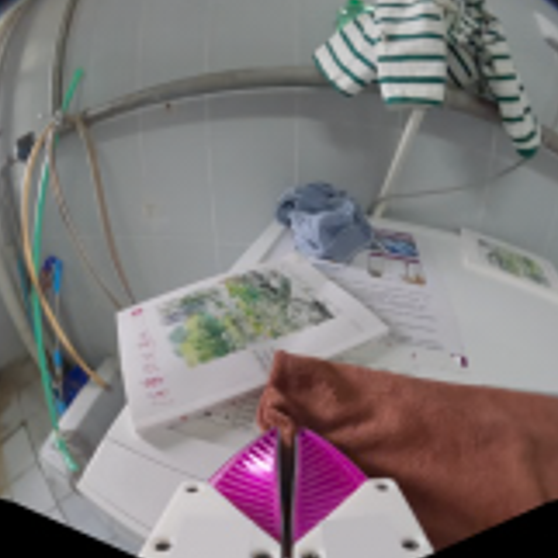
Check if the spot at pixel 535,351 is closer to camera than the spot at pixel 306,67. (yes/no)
Yes
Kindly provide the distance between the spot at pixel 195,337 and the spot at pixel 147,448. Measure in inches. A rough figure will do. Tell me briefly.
Just about 4 inches.
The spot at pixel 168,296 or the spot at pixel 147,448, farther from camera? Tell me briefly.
The spot at pixel 168,296.
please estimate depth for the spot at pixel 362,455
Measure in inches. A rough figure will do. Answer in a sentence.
The spot at pixel 362,455 sits about 6 inches away.
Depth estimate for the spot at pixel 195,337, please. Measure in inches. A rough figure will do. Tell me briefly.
10 inches, roughly.
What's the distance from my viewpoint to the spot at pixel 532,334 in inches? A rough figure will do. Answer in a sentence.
That's 11 inches.
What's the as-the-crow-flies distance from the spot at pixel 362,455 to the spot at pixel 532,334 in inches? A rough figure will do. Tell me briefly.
Around 12 inches.
